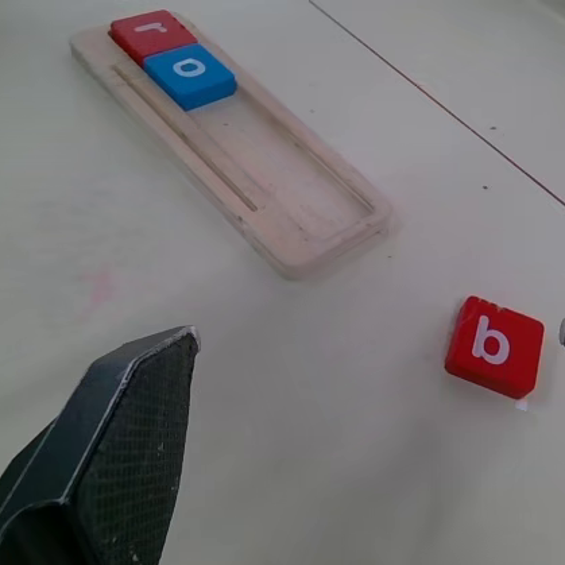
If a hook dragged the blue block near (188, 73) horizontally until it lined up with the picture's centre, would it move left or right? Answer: Right.
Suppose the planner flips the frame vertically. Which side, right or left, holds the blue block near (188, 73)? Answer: Left.
